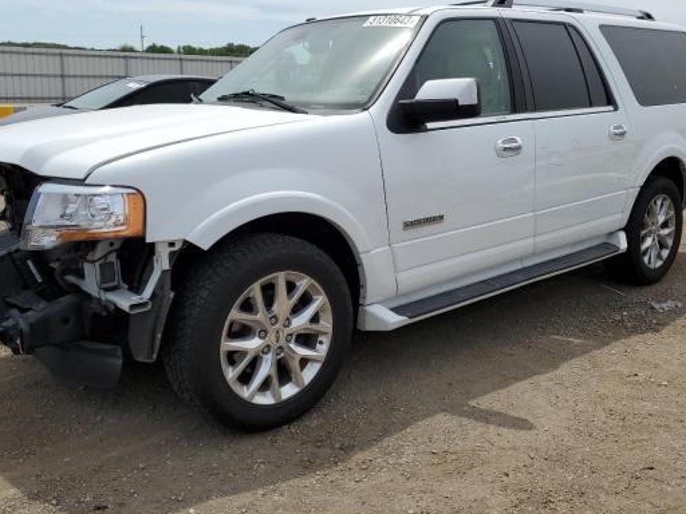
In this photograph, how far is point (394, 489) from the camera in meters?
2.97

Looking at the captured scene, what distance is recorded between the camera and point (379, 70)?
12.4ft

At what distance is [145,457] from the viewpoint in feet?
10.5

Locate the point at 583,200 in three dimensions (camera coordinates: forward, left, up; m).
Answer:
(4.78, -1.59, 0.38)

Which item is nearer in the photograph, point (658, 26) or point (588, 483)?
point (588, 483)

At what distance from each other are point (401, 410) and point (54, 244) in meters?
1.82

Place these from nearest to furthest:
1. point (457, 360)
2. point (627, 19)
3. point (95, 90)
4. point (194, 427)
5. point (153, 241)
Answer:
point (153, 241) → point (194, 427) → point (457, 360) → point (627, 19) → point (95, 90)

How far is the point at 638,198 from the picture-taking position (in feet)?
17.6

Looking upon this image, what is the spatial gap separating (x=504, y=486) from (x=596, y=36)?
3389 mm

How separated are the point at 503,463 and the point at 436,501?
43cm

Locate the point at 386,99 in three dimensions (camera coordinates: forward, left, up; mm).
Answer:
(3628, -219, 791)

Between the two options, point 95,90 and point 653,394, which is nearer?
point 653,394

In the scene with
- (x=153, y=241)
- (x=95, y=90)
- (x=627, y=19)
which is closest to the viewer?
(x=153, y=241)

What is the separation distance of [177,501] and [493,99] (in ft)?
9.11

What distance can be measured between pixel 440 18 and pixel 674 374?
240cm

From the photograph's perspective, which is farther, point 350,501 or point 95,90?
point 95,90

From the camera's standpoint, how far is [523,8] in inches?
183

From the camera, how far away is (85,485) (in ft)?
9.77

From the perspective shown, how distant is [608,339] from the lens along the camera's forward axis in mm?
4626

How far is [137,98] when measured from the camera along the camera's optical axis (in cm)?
932

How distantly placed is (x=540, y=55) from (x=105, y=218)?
9.80 ft

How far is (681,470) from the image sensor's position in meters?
3.13

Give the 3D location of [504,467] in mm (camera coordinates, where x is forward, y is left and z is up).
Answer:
(3132, -694, -906)
